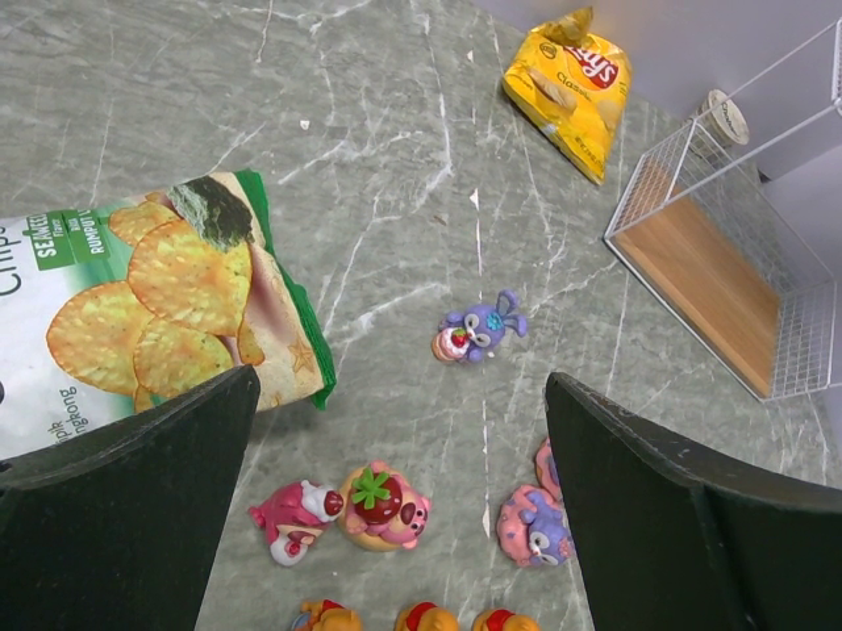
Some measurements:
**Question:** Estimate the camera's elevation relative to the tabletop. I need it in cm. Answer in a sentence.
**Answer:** The camera is 35.6 cm above the tabletop.

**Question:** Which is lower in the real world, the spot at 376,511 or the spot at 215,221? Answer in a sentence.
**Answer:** Of the spot at 376,511 and the spot at 215,221, the spot at 376,511 is lower.

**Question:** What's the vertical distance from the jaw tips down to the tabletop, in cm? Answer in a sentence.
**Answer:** The fingertips are 22.5 cm off the tabletop.

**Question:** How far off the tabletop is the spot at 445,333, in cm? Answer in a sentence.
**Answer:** Measured up from the tabletop, the spot at 445,333 is at 2.1 cm.

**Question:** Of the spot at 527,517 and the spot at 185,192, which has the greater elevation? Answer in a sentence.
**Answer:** The one that's higher is the spot at 185,192.

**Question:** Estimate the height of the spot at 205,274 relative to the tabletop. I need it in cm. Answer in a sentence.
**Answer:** Measured up from the tabletop, the spot at 205,274 is at 8.7 cm.

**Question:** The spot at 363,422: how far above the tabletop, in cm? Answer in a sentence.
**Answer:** The spot at 363,422 is 0.0 cm above the tabletop.

